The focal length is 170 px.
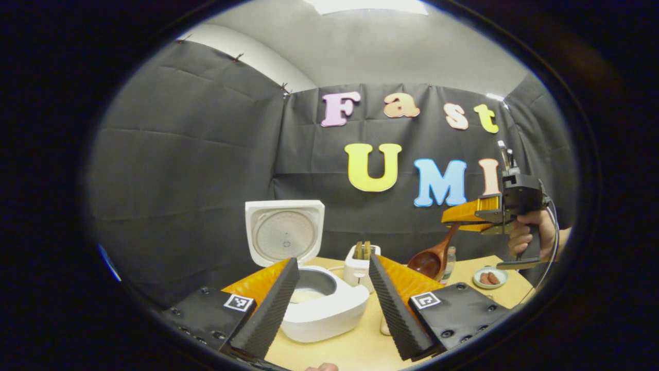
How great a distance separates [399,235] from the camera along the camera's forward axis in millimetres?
908

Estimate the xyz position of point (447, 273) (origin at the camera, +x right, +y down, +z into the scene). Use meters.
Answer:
(0.459, 0.385, 0.439)

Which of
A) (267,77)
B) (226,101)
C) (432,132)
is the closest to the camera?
(226,101)

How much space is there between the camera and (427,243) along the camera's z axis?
33.12 inches

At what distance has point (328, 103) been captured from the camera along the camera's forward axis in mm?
1100

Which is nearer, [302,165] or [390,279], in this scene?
[390,279]

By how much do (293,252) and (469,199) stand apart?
1.015 meters

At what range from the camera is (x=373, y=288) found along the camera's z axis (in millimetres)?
519

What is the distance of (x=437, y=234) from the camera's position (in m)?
0.822

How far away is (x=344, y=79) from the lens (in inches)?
90.50

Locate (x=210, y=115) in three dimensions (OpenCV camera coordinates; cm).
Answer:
(-66.3, -45.2, 64.1)

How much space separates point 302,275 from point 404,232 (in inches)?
26.90

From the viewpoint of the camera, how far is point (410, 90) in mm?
880

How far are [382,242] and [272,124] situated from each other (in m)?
1.224

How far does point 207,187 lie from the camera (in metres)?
0.673

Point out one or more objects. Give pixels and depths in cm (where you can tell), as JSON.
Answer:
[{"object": "wooden spoon", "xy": [430, 258]}, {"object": "counter", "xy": [355, 347]}, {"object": "rice cooker", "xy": [314, 305], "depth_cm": 27.0}]

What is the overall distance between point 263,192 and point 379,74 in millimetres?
2634

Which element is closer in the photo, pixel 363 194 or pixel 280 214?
pixel 280 214
